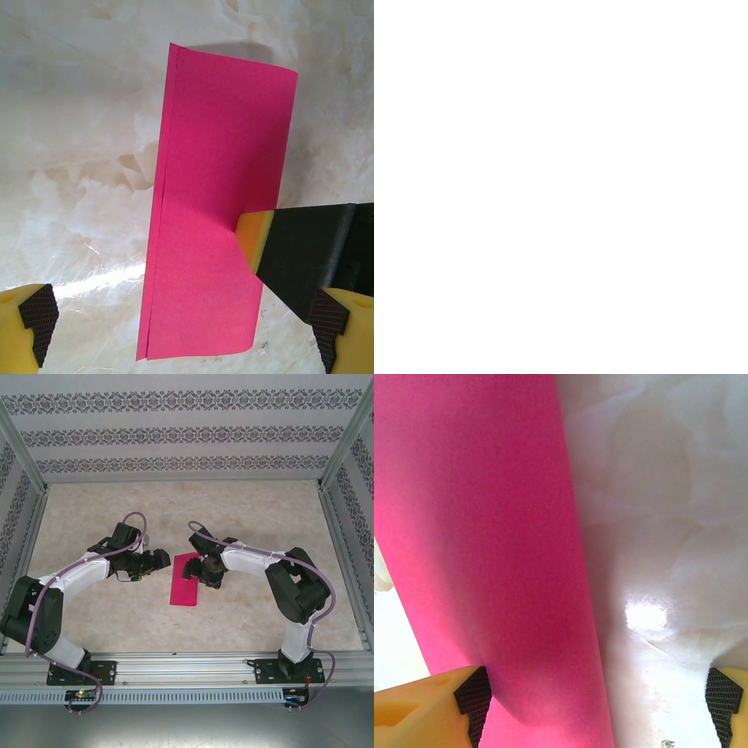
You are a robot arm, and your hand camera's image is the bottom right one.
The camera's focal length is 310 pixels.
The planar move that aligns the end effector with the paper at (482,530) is 34 mm left and 42 mm up.
